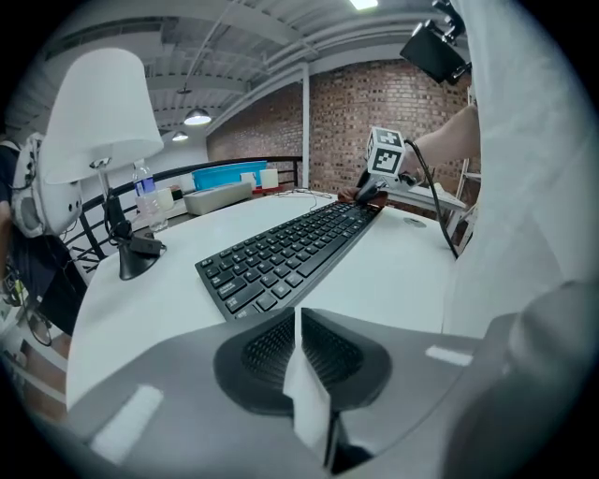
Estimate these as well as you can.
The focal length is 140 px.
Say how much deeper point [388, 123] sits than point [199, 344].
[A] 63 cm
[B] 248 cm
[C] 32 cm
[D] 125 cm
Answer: D
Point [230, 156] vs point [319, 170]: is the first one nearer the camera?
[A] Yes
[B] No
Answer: B
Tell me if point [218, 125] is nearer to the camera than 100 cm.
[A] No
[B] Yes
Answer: A
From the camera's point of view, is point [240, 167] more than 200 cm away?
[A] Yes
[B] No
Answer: B
